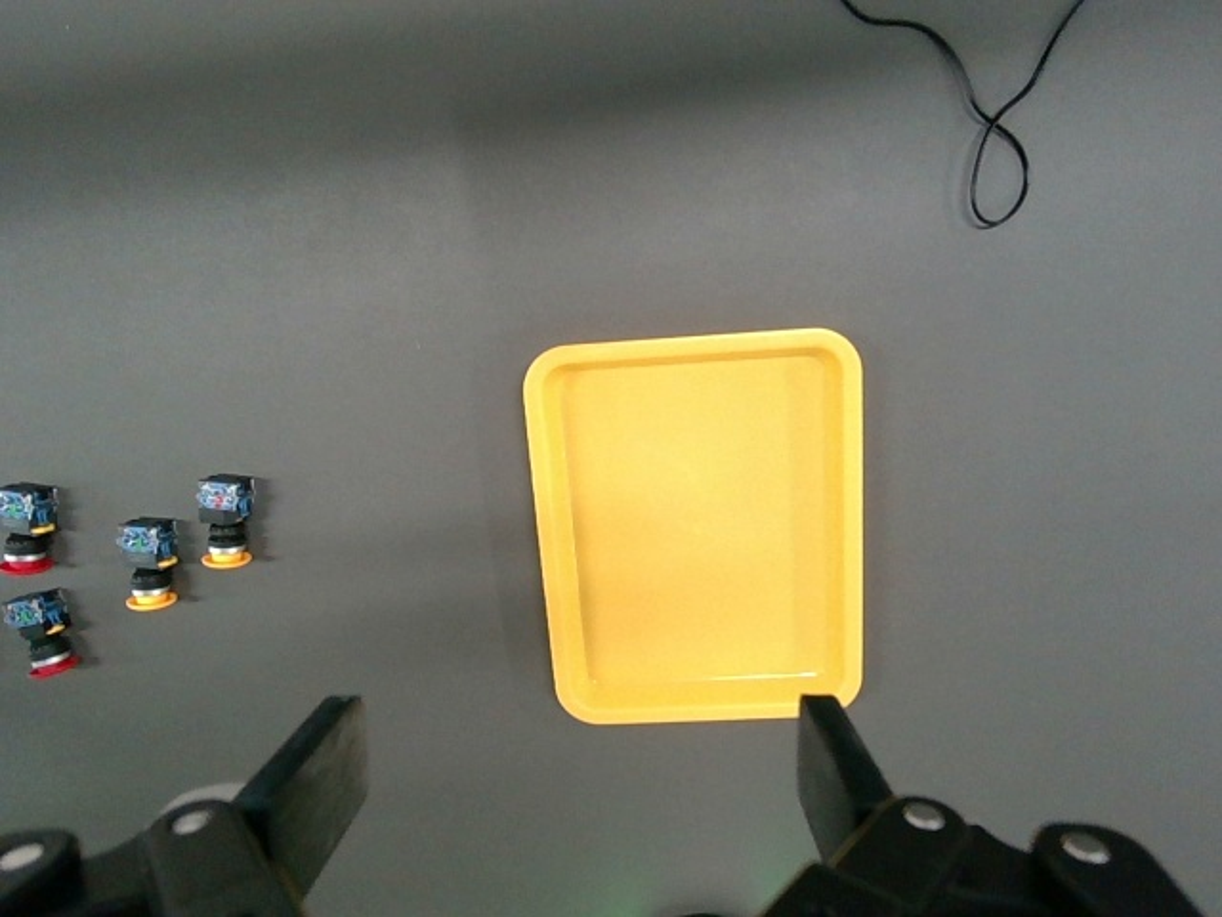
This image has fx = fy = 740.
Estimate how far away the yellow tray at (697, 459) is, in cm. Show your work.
Physical span ≈ 26.4 cm
Edge pixels: (539, 538), (859, 518)
Span in the image = √((859 - 539)² + (538 - 518)²) = 321 px
Depth = focal length · physical span / span in the image = 740 · 26.4 / 321 = 60.9 cm
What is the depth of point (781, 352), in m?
0.581
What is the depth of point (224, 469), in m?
0.658
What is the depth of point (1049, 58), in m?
0.541
